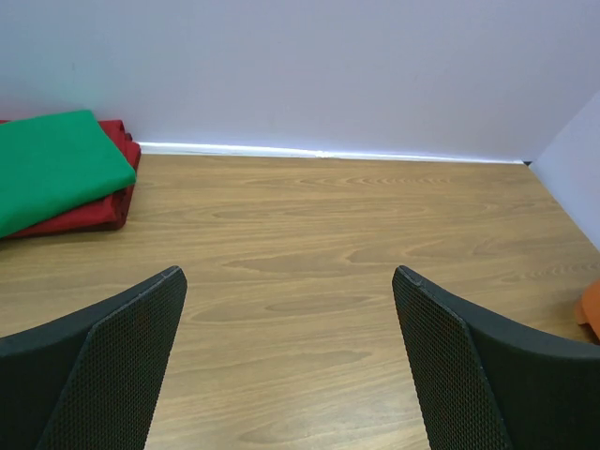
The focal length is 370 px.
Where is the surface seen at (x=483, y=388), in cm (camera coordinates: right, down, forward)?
(3.8, 3.3, 7.6)

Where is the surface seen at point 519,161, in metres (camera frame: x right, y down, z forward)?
(0.529, -0.165, 0.885)

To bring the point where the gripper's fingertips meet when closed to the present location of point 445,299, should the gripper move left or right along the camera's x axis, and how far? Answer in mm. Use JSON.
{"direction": "right", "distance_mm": 47}

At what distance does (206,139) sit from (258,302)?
33.5cm

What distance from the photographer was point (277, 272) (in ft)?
1.738

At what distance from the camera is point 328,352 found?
471 millimetres

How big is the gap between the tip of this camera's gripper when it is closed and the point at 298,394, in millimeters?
332

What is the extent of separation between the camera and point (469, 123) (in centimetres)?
76.3

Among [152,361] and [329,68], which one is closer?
[152,361]

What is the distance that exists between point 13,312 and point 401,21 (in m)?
0.657

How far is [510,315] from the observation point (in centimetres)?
57.6

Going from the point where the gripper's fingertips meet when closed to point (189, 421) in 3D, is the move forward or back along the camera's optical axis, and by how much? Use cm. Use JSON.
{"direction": "forward", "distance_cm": 23.9}

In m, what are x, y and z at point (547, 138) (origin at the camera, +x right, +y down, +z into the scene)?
(0.571, -0.213, 0.847)

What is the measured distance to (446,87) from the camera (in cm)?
68.1

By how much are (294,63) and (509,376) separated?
0.598 meters

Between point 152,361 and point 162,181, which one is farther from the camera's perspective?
point 162,181

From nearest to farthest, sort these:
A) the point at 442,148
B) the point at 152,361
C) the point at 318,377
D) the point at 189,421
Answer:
the point at 152,361
the point at 189,421
the point at 318,377
the point at 442,148

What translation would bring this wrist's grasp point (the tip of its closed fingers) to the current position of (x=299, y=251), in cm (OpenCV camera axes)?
(0.2, 1.5, 41.3)

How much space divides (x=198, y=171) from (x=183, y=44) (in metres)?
0.194

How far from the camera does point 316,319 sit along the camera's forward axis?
49.7 centimetres

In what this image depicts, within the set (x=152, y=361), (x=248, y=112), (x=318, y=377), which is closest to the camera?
(x=152, y=361)

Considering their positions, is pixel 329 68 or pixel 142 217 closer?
pixel 142 217

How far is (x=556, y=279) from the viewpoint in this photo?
0.652 meters

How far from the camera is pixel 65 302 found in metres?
0.436

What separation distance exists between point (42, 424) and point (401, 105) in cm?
71.8

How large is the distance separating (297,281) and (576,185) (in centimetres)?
70.7

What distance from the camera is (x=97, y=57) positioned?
20.50 inches
